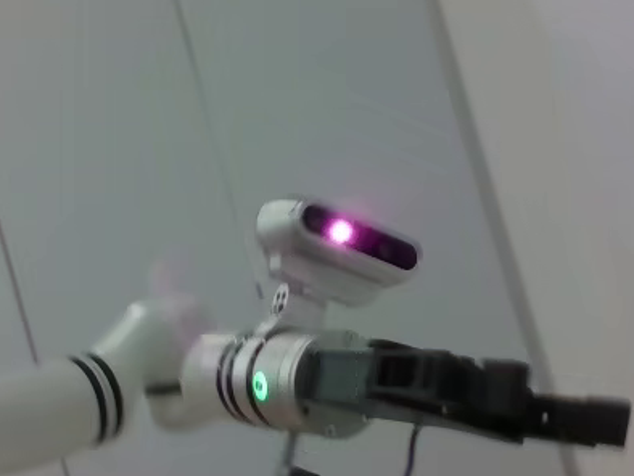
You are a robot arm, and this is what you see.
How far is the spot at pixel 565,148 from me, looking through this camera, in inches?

Around 46 inches.

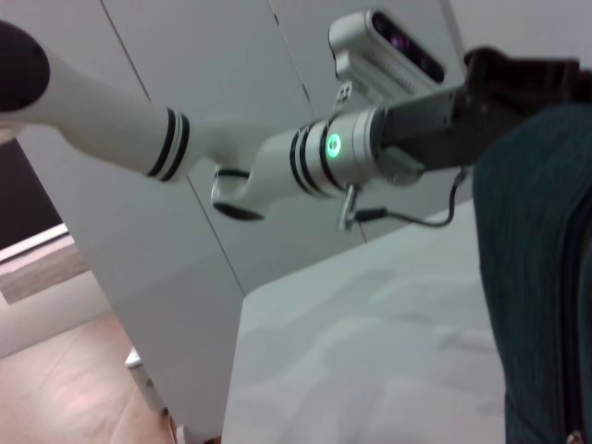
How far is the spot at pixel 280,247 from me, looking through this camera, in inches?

Around 63 inches.

